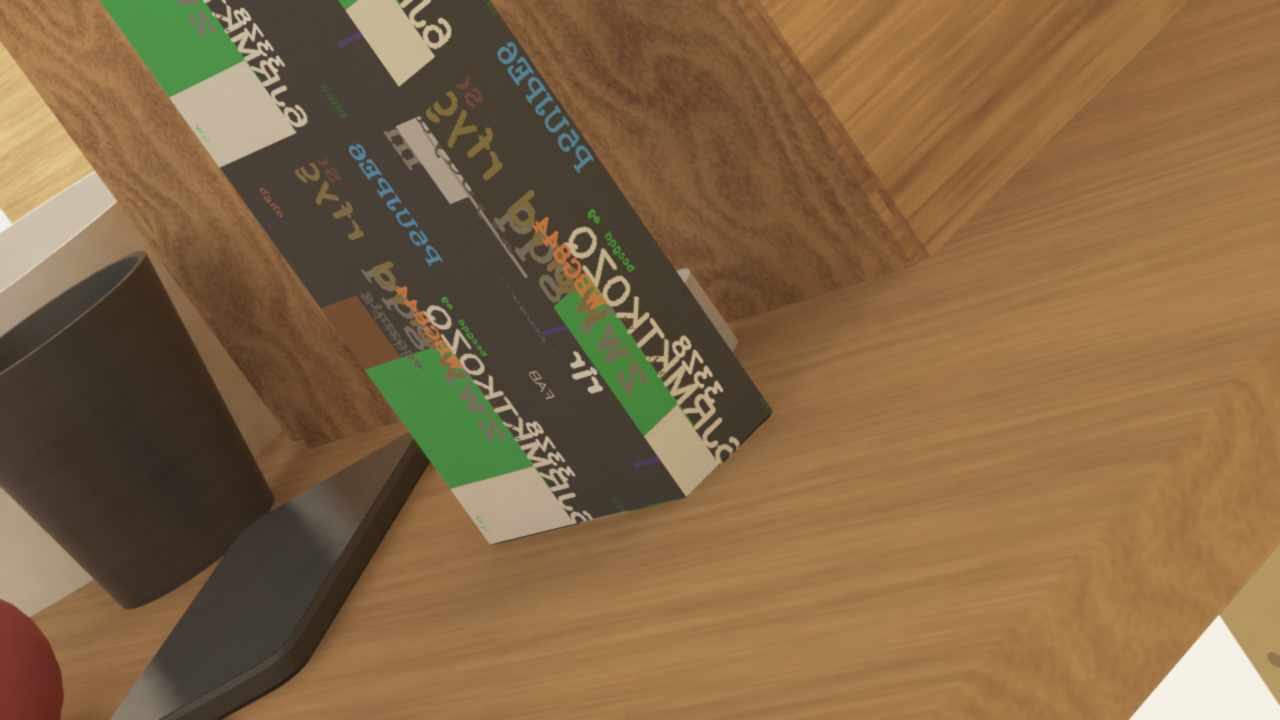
The 3D distance between the cup at column 123, row 436 and the phone at column 276, row 592 comes to 12 centimetres.
The z-distance from the camera to the cup at column 123, row 436 is 110 centimetres.
The spot at pixel column 286, row 556 sits 103 centimetres from the camera.
